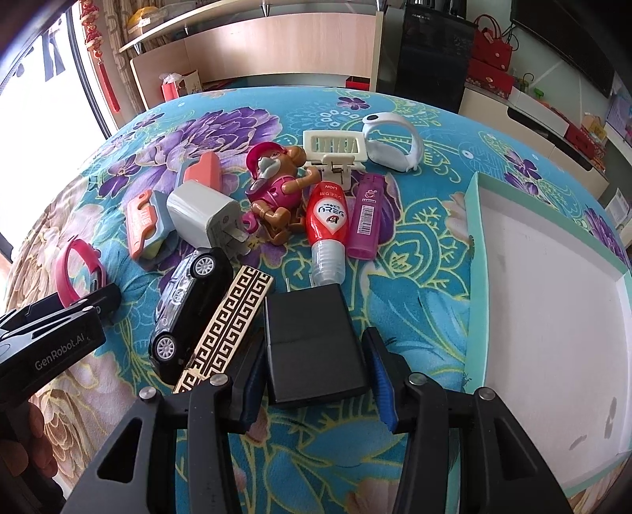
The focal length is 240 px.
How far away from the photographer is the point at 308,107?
0.837 feet

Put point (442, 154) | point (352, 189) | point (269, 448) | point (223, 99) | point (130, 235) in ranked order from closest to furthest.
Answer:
point (269, 448), point (130, 235), point (352, 189), point (442, 154), point (223, 99)

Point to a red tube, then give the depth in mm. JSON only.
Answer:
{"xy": [328, 225], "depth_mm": 140}

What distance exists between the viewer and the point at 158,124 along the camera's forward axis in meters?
0.283

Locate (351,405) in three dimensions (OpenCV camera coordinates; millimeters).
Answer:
(18, 64, 103)

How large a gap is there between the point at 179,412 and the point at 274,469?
0.191 feet

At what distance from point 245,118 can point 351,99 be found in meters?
0.143

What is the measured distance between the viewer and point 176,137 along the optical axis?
24.3 centimetres

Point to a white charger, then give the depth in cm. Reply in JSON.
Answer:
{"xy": [202, 214], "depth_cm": 11.7}

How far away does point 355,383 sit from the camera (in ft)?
0.278

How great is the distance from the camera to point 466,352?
4.31 inches

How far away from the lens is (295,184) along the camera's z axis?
146mm

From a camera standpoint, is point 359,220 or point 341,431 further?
point 359,220

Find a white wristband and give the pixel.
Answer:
(391, 142)

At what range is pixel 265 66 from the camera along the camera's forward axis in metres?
1.017

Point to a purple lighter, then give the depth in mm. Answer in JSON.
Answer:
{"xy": [365, 218], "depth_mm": 153}

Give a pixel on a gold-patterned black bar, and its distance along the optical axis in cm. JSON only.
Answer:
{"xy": [229, 320], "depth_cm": 11.2}

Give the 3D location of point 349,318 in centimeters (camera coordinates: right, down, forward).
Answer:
(1.5, 2.0, 10.3)

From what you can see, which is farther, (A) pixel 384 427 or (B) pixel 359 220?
(B) pixel 359 220

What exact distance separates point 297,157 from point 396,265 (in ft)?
0.333

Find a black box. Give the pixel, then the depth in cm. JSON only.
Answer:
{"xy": [312, 344], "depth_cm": 9.6}

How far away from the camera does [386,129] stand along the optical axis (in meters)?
0.227
